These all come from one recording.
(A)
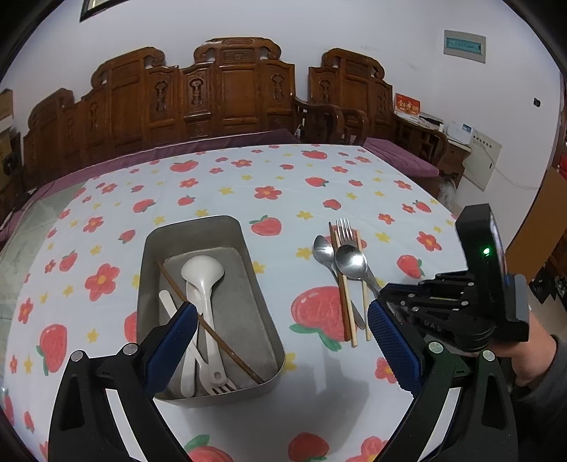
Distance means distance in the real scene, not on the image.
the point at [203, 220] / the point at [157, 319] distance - 136mm.
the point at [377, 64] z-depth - 1092mm.
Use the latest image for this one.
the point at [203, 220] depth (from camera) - 268mm.
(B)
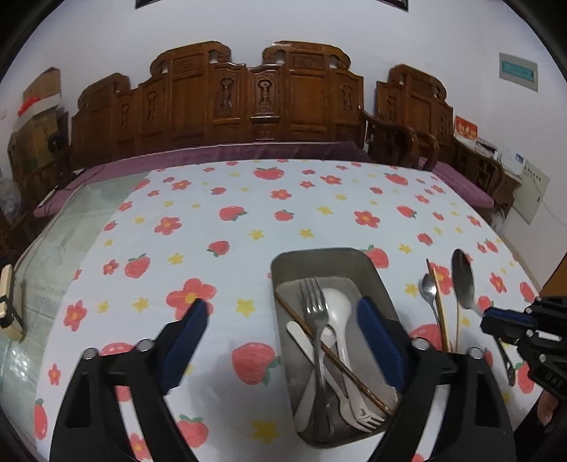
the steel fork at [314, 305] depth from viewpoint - 231mm.
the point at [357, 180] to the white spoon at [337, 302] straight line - 409mm.
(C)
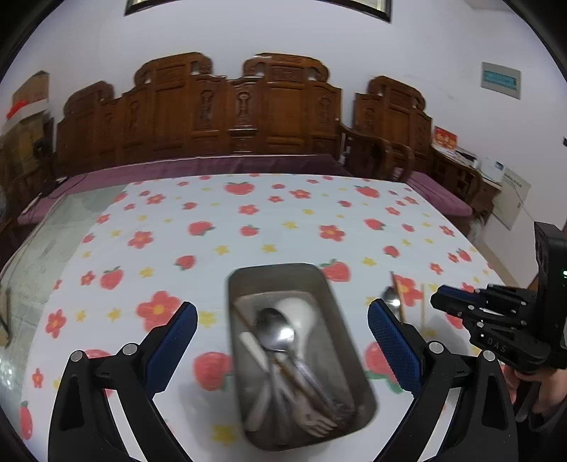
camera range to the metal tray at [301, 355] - 226mm.
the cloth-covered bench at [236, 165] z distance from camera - 1013mm.
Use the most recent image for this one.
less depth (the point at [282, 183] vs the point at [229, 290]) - The point at [229, 290].
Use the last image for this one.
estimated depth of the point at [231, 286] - 255mm.
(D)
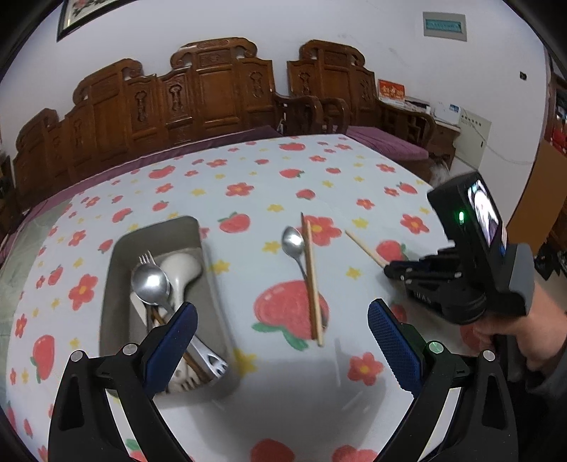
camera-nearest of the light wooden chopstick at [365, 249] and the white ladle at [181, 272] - The white ladle.
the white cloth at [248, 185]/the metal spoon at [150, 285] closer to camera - The metal spoon.
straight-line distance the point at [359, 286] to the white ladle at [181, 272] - 209mm.
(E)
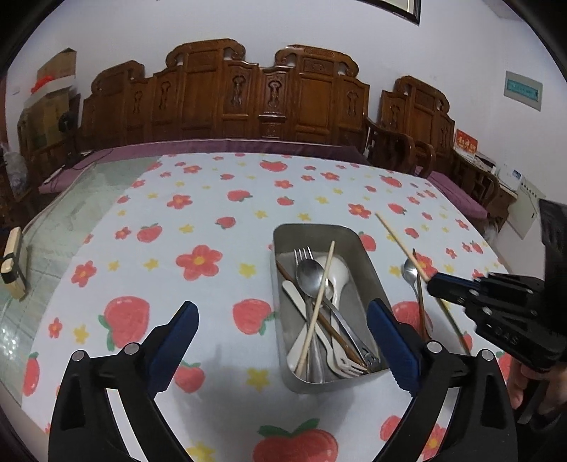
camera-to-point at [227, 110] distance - 1101mm.
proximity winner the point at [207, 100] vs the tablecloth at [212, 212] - The tablecloth at [212, 212].
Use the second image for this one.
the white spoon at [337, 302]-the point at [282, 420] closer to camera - The point at [282, 420].
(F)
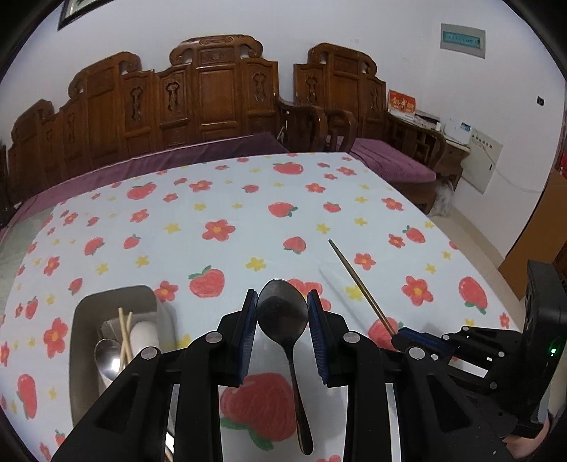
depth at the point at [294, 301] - 116mm.
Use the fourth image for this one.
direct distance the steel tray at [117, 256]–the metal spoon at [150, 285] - 74mm.
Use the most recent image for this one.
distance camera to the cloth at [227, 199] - 422mm.
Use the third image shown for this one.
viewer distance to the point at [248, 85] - 1016mm.
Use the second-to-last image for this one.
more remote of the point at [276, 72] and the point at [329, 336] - The point at [276, 72].
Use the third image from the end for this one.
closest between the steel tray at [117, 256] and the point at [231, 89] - The steel tray at [117, 256].
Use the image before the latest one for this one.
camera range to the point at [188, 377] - 178mm.
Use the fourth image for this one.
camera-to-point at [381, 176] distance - 474mm.
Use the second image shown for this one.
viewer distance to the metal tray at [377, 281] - 232mm.
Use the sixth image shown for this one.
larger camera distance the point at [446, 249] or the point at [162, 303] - The point at [446, 249].
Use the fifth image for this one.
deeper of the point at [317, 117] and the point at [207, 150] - The point at [317, 117].
